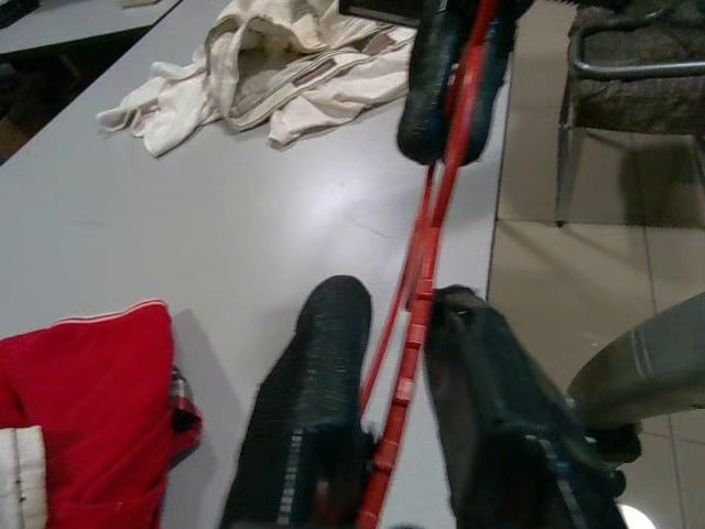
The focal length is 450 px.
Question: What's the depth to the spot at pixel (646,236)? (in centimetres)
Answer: Depth: 110.6 cm.

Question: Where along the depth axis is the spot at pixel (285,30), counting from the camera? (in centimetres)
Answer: I'd say 52.1 cm.

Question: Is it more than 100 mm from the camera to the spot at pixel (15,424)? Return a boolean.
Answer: True

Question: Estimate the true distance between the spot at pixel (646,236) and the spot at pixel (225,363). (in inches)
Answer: They're about 45.1 in apart.

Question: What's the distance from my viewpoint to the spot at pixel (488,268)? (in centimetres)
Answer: Somewhere near 31.8 cm.

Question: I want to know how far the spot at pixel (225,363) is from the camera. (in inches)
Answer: Depth: 12.3 in.

